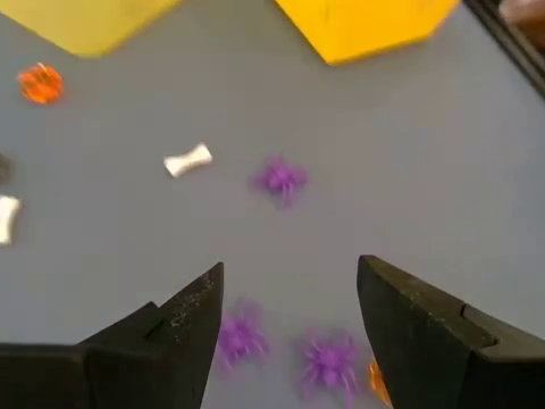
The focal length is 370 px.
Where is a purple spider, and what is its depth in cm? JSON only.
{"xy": [329, 356], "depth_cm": 15.4}
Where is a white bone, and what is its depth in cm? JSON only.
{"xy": [178, 164], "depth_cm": 20.1}
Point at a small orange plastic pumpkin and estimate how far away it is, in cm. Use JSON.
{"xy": [39, 80], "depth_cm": 22.3}
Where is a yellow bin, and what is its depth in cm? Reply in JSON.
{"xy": [84, 26], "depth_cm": 25.3}
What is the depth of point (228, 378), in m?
0.150
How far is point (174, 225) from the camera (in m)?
0.185
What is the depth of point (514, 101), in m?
0.242
